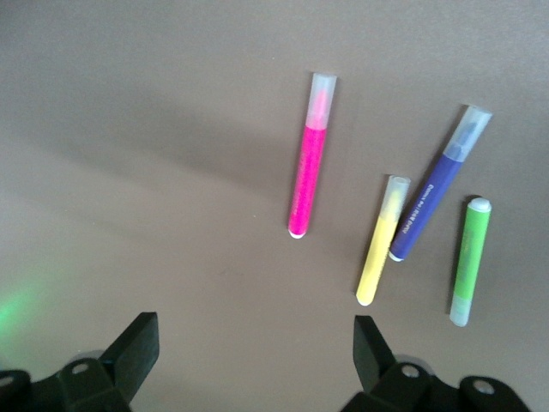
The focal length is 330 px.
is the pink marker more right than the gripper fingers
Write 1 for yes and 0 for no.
1
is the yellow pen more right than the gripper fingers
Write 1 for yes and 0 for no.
1
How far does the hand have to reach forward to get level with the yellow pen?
11.3 cm
